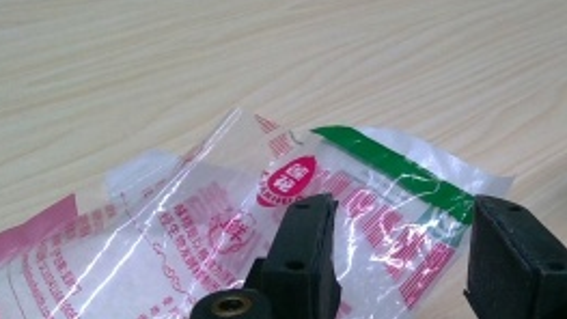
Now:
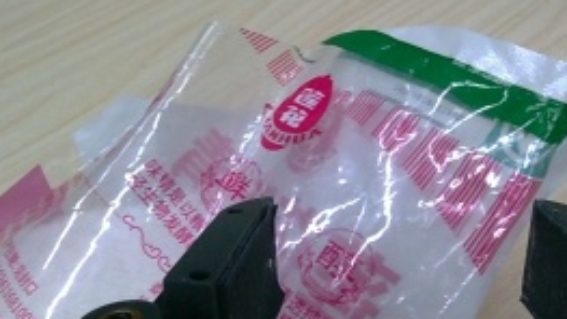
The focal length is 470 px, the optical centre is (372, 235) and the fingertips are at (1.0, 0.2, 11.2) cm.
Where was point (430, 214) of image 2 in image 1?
[377, 265]
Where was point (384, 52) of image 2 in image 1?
[356, 145]
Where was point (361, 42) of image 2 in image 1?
[340, 134]
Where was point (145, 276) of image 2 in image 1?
[162, 291]
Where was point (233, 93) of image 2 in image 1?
[242, 160]
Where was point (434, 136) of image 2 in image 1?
[385, 210]
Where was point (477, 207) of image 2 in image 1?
[410, 264]
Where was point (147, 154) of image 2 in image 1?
[174, 198]
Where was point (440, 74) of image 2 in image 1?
[395, 166]
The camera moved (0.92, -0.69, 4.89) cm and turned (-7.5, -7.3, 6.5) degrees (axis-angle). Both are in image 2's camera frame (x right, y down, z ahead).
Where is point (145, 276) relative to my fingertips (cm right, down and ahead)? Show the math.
Same point in image 1: (162, 291)
Lens distortion: small
With the camera's turn undone = (162, 291) rotated by (7.5, 7.3, -6.5) degrees = (236, 247)
Shift in x = 236 − 145 = 91 px
Pixels from centre = 236 − 372 = -136 px
Depth = (focal length × move right − pixels from centre × move ahead) ÷ shift = (470 × 0.92 − (-136) × 4.89) ÷ 91 = (432.4 − (-665.04)) ÷ 91 = 1097.44 ÷ 91 = 12.1 cm
Right of the camera = (x − centre x) × depth ÷ focal length = (145 − 372) × 12.1 ÷ 470 = -5.8 cm
Down from the camera = (y − centre y) × depth ÷ focal length = (276 − 235) × 12.1 ÷ 470 = 1.1 cm
From the fingertips = (right, down, depth) − fingertips = (-5.8, 1.1, 12.1) − (1.0, 0.2, 11.2) = (-6.8, 0.9, 0.9) cm
Between the fingers? no
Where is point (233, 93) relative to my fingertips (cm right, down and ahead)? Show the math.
Same point in image 1: (242, 160)
Lens distortion: small
With the camera's turn undone = (242, 160) rotated by (7.5, 7.3, -6.5) degrees = (291, 110)
Shift in x = 291 − 233 = 58 px
Pixels from centre = 291 − 372 = -81 px
Depth = (focal length × move right − pixels from centre × move ahead) ÷ shift = (470 × 0.92 − (-81) × 4.89) ÷ 58 = (432.4 − (-396.09)) ÷ 58 = 828.49 ÷ 58 = 14.3 cm
Right of the camera = (x − centre x) × depth ÷ focal length = (233 − 372) × 14.3 ÷ 470 = -4.2 cm
Down from the camera = (y − centre y) × depth ÷ focal length = (93 − 235) × 14.3 ÷ 470 = -4.3 cm
From the fingertips = (right, down, depth) − fingertips = (-4.2, -4.3, 14.3) − (1.0, 0.2, 11.2) = (-5.2, -4.5, 3.1) cm
Between the fingers? no
